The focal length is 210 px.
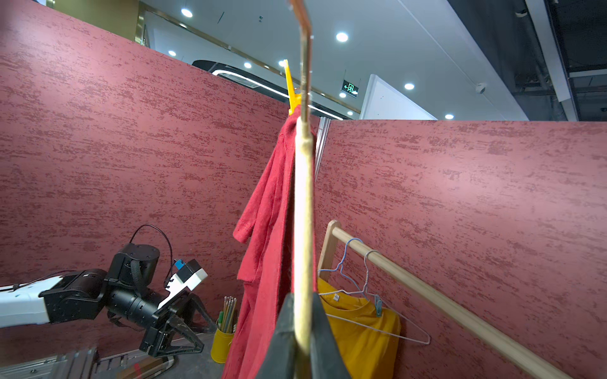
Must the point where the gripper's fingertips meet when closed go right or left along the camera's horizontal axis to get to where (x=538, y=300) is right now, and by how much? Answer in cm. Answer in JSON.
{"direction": "right", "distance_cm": 47.2}

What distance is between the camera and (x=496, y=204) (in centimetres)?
48.5

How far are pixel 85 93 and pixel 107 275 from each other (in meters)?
0.474

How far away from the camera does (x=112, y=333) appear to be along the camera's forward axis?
0.734 metres

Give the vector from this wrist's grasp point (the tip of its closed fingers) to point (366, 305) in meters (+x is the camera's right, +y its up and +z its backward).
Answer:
(0.190, -0.267, -0.508)

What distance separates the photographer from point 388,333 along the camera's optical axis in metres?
0.590

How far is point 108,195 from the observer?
2.110ft

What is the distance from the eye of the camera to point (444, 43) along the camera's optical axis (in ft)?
7.283

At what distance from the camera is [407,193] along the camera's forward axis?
652 millimetres

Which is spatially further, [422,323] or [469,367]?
[422,323]

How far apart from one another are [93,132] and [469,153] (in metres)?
1.009

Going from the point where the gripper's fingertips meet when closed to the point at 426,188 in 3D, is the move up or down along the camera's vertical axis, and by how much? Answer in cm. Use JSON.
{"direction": "up", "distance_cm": 4.3}

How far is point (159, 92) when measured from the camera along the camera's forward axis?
2.144ft

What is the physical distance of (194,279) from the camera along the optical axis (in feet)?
1.318

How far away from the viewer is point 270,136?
88.6 cm

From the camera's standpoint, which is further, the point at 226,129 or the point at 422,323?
the point at 226,129

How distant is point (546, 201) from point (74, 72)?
1.128 m

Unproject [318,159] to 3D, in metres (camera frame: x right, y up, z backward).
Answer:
(0.087, 0.113, -1.012)

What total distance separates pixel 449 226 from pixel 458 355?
0.288 metres

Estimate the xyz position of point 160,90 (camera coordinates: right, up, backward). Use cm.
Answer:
(-42.9, 27.3, -65.5)

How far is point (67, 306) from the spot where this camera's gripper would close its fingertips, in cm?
50.8

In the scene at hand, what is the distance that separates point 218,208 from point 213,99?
37.5cm

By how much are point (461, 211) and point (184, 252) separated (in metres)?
0.902

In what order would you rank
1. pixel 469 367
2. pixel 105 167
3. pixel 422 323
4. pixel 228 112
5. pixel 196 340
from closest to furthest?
pixel 196 340 → pixel 469 367 → pixel 422 323 → pixel 105 167 → pixel 228 112

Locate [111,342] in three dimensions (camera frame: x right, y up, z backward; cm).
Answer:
(-65.3, -51.0, -73.8)

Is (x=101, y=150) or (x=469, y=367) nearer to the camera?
(x=469, y=367)

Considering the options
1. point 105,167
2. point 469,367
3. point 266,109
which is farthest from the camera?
point 266,109
